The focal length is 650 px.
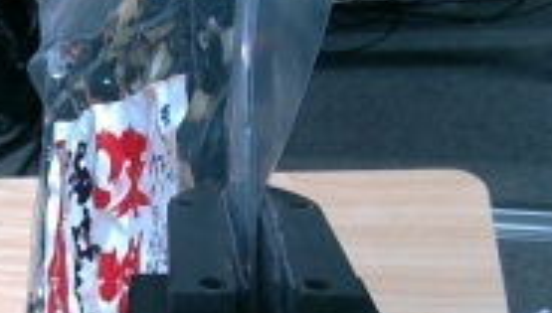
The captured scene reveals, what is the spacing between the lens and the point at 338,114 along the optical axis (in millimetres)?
1594

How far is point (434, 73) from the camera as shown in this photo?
168.7 centimetres

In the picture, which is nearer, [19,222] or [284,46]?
[284,46]

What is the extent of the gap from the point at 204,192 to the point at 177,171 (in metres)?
0.028

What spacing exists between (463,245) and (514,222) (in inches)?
35.51

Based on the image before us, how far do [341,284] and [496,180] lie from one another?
1.357m

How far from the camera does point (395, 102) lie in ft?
5.276

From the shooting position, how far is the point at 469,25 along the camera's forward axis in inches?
72.42

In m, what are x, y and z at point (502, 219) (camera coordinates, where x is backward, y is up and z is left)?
(-1.286, -0.121, -0.419)

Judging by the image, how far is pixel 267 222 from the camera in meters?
0.100

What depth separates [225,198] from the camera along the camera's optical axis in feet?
0.374

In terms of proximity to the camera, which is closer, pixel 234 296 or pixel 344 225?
pixel 234 296

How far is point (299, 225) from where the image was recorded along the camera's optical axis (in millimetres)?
97

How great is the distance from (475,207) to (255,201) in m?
0.378

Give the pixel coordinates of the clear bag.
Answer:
[177, 84]

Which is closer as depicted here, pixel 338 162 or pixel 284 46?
pixel 284 46

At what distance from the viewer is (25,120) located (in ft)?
5.372

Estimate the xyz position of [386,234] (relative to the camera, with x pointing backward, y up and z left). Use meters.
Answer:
(-0.448, -0.053, -0.072)
